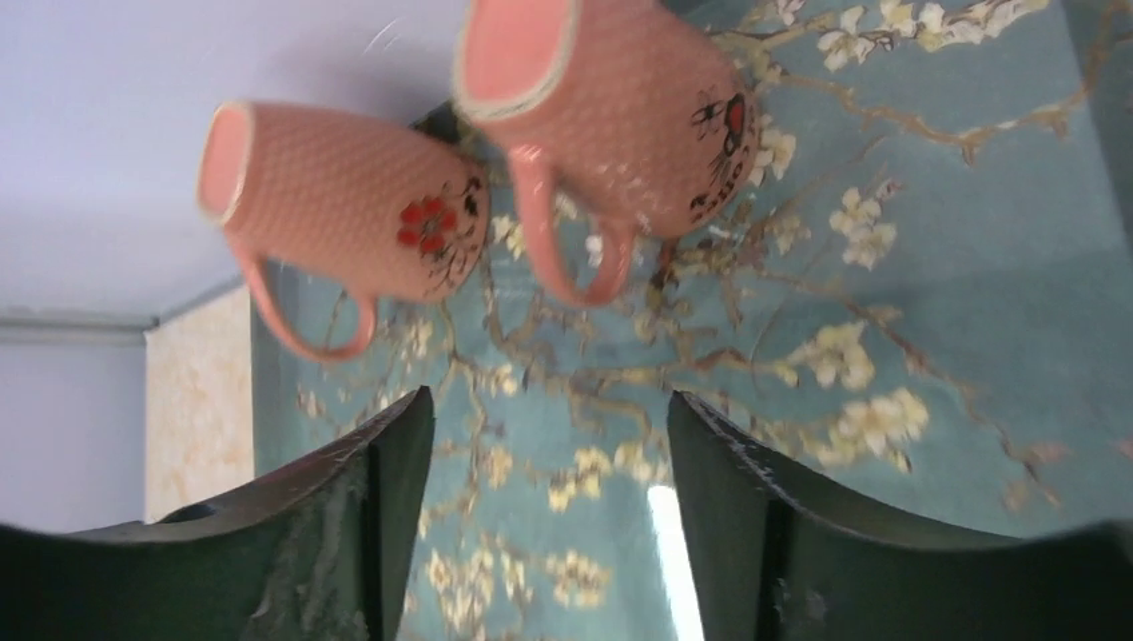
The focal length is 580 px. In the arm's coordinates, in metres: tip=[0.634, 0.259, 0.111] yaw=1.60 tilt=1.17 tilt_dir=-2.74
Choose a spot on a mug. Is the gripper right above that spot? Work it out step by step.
Mug: at (336, 194)
Spot straight below the gripper: (691, 408)
Error right in the picture ≈ -0.108 m
Error up in the picture ≈ 0.083 m
Picture right, in the arm's axes = (cos(yaw), sin(yaw)) = (cos(1.60), sin(1.60)) = (-0.029, 1.000)
Picture up, in the arm's axes = (-sin(yaw), cos(yaw)) = (-1.000, -0.029)
Move = error right × picture right + error up × picture up = -0.108 × (-0.029, 1.000) + 0.083 × (-1.000, -0.029) = (-0.080, -0.110) m
New position = tip + move = (0.634, 0.259) + (-0.080, -0.110) = (0.554, 0.149) m
Distance to move = √((-0.080)² + (-0.110)²) = 0.136 m
Lined up (within 0.02 m)? 0.136 ≥ 0.02, so no
